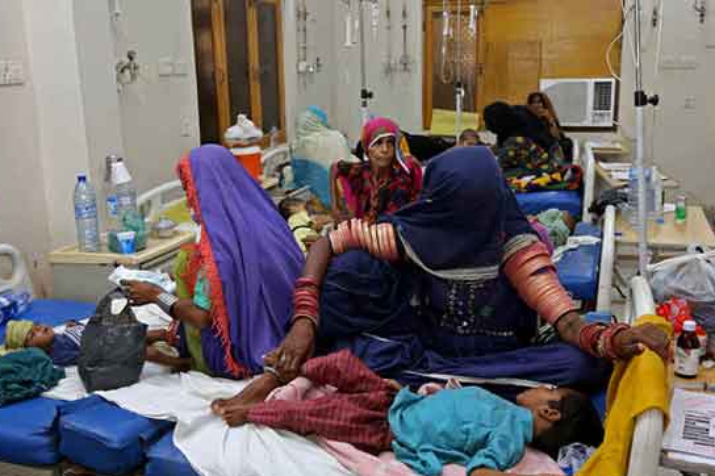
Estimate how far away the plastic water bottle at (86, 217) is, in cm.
330.7
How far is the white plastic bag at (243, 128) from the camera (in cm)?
486.7
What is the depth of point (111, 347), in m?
2.264
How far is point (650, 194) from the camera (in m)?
3.654
